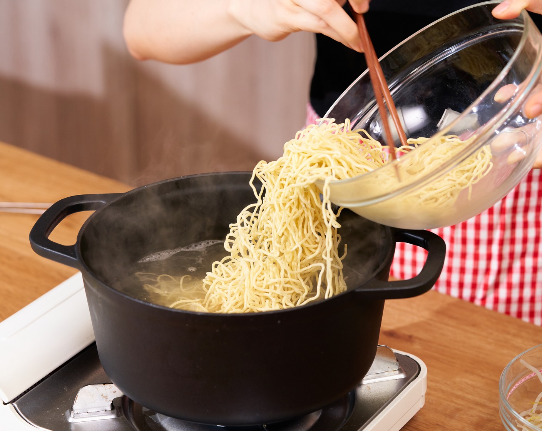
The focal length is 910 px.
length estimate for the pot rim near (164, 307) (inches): 8.9
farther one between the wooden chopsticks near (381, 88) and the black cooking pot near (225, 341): wooden chopsticks
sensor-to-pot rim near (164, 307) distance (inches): 24.6
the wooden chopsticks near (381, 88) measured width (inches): 0.5
